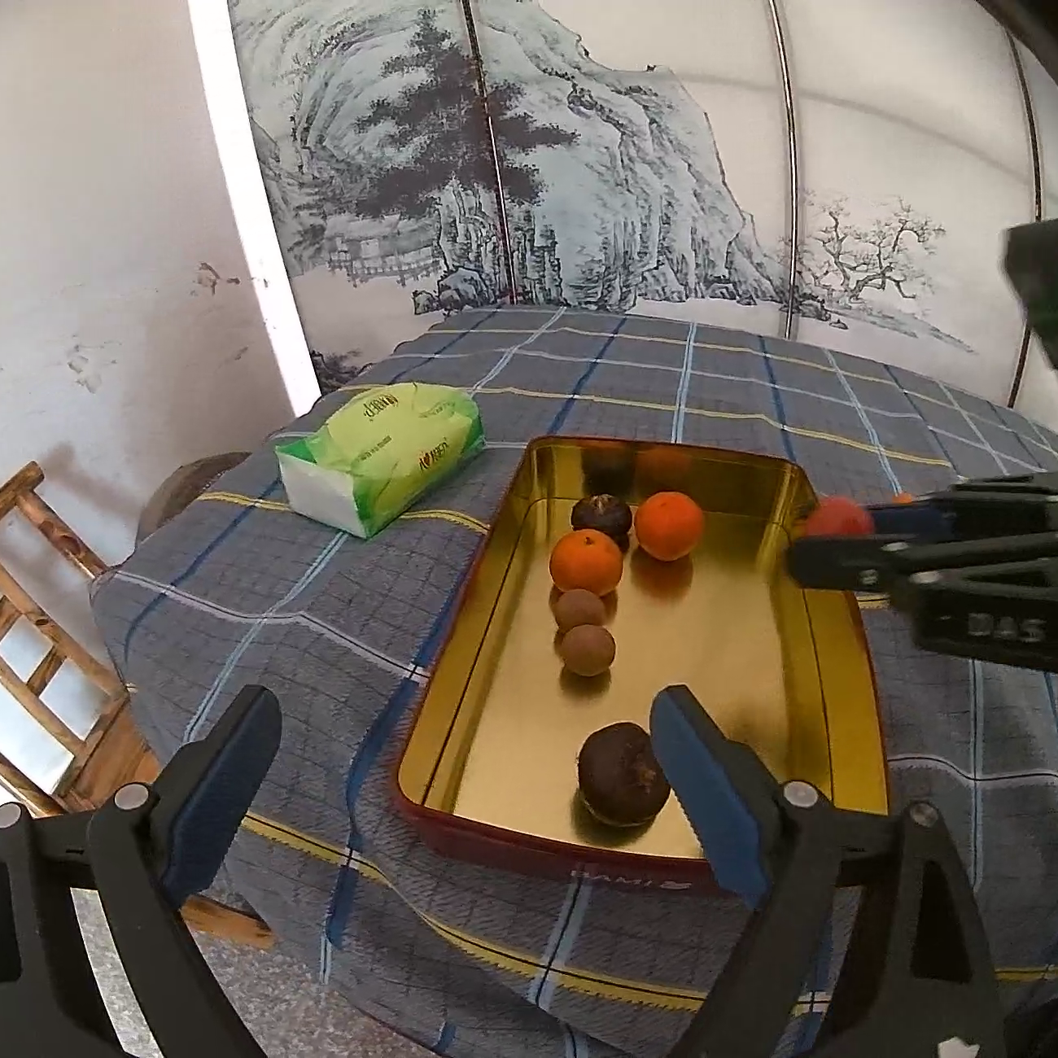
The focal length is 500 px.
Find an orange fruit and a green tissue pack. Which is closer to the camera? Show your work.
Orange fruit: at (583, 560), depth: about 24.9 cm
Green tissue pack: at (398, 439), depth: about 32.9 cm
Comparison: 24.9 < 32.9
Closer: orange fruit
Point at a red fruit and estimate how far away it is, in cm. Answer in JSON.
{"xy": [837, 516], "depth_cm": 14.4}
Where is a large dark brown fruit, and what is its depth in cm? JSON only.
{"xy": [624, 788], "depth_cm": 15.7}
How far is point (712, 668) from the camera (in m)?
0.219
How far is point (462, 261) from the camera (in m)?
0.798
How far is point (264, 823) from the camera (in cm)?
18.8
